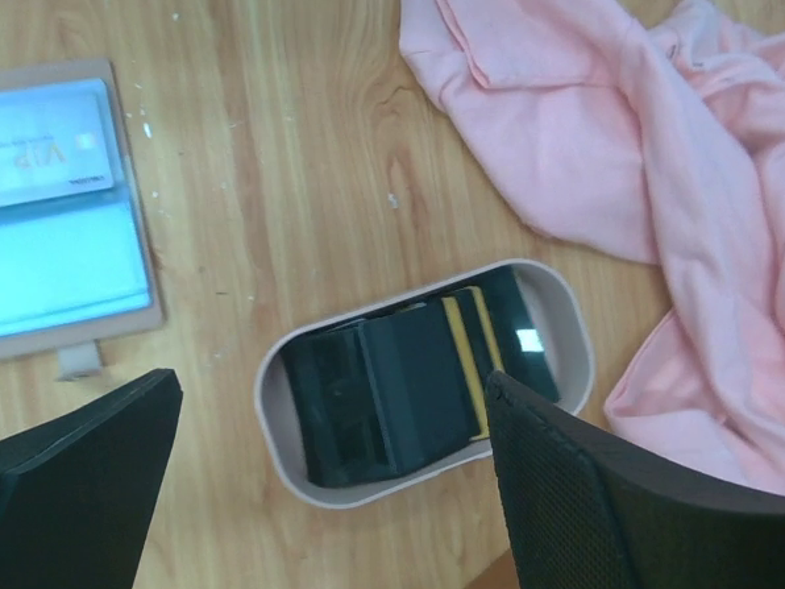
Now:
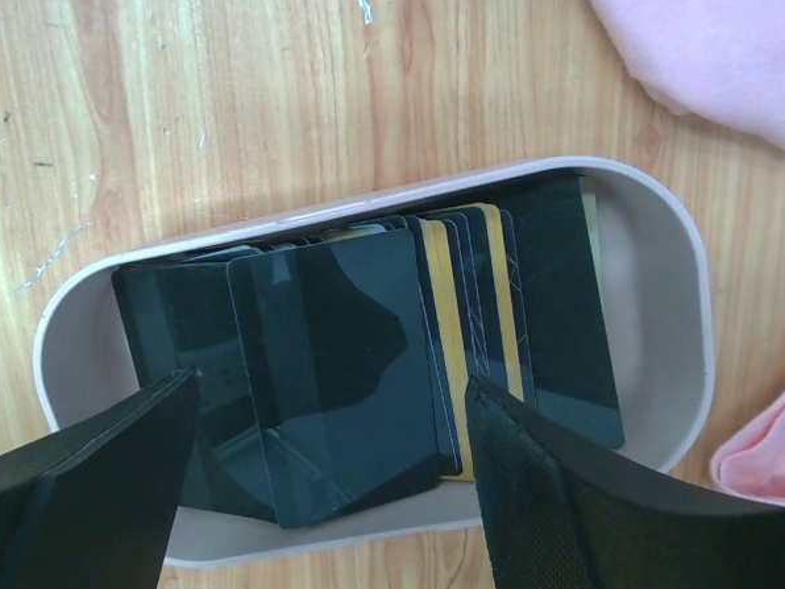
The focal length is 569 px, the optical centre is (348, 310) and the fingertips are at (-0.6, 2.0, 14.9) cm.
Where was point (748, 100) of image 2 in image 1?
[577, 229]
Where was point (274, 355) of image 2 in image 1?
[383, 377]
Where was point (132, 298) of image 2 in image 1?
[293, 357]
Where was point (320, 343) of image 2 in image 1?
[406, 367]
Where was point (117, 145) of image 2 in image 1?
[266, 279]
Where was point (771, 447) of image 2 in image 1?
[629, 397]
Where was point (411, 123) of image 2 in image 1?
[422, 254]
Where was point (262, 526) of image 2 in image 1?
[378, 483]
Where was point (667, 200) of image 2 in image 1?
[556, 276]
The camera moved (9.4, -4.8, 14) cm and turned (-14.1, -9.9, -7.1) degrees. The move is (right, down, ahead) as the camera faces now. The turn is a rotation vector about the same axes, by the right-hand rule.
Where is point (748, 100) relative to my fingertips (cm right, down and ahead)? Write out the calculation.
Match in image 1: (577, 229)
Lens distortion: small
With the camera's turn undone = (577, 229) rotated by (14.1, 9.9, 7.1) degrees = (741, 104)
Parallax in x = 741 - 748 = -7 px, too small to triangulate
Depth by eye: about 16.0 cm
Right of the camera: about 11.4 cm
Down from the camera: about -6.0 cm
Offset = (right, down, depth) - fingertips = (11.4, -6.0, 16.0) - (-0.6, 2.0, 14.9) = (12.0, -8.0, 1.1) cm
Between the fingers? no
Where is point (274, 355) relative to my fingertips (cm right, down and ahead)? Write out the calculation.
Match in image 1: (383, 377)
Lens distortion: small
With the camera's turn undone = (383, 377) rotated by (14.1, 9.9, 7.1) degrees = (484, 246)
Parallax in x = 484 - 274 = 210 px
Pixels from centre = 484 - 348 = 136 px
Depth = (focal length * move right - pixels from centre * move ahead) / parallax = (569 * 9.4 - 136 * 14) / 210 = (5348.6 - 1904) / 210 = 3444.6 / 210 = 16.4 cm
Right of the camera = (x - centre x) * depth / focal length = (274 - 348) * 16.4 / 569 = -2.1 cm
Down from the camera = (y - centre y) * depth / focal length = (355 - 310) * 16.4 / 569 = 1.3 cm
Offset = (right, down, depth) - fingertips = (-2.1, 1.3, 16.4) - (-0.6, 2.0, 14.9) = (-1.5, -0.7, 1.5) cm
Between the fingers? maybe
